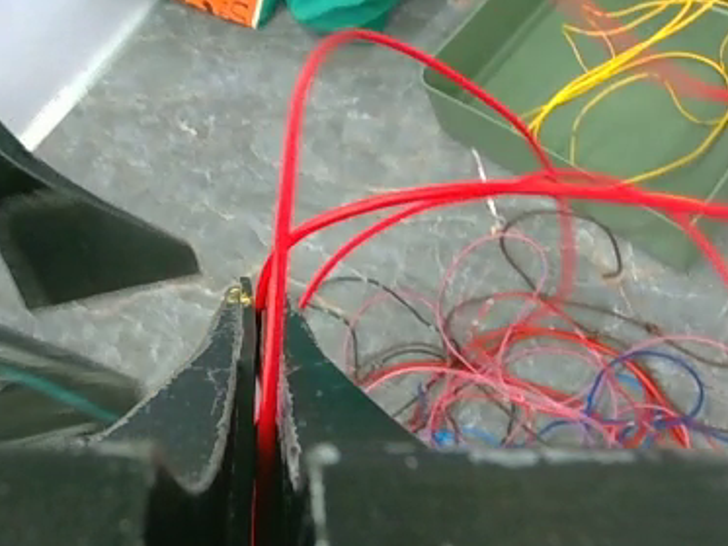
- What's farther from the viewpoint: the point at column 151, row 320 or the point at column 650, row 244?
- The point at column 151, row 320.
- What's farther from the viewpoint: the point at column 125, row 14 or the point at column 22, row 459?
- The point at column 125, row 14.
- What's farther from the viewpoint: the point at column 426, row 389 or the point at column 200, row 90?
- The point at column 200, row 90.
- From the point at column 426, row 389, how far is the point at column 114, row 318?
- 9.6 in.
